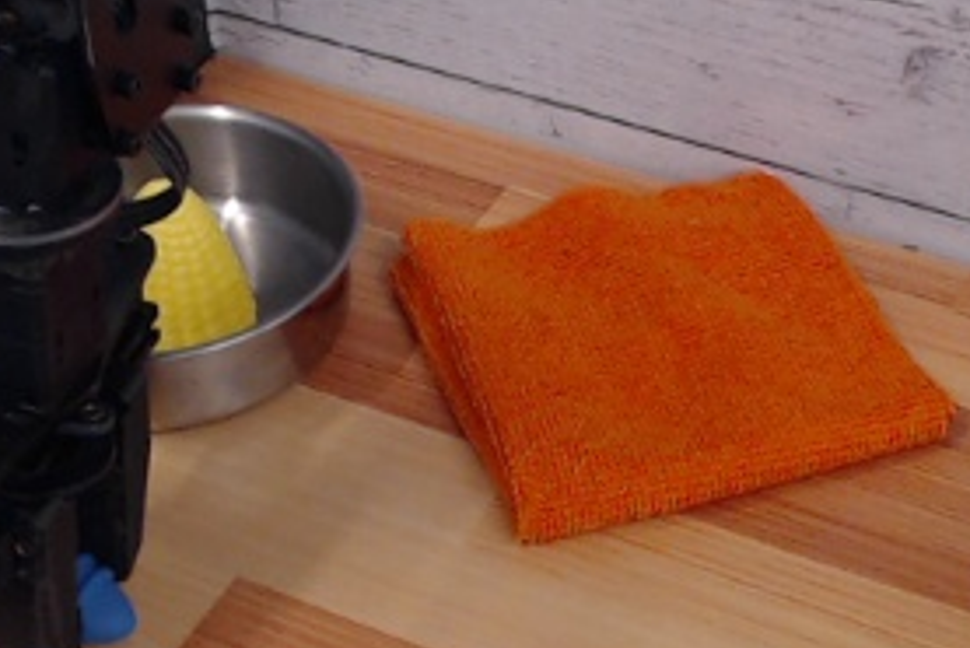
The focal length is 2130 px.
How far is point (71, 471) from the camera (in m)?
0.46
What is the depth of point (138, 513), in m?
0.47
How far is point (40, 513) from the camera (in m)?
0.42
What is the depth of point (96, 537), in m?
0.47
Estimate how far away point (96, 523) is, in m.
0.47
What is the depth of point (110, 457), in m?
0.46
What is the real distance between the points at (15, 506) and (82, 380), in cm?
2.9
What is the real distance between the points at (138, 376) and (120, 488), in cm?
2.6
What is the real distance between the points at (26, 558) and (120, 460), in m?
0.04
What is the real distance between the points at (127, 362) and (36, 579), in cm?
5.6
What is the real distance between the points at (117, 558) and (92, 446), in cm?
3.1
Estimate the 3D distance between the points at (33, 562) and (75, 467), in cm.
4.8
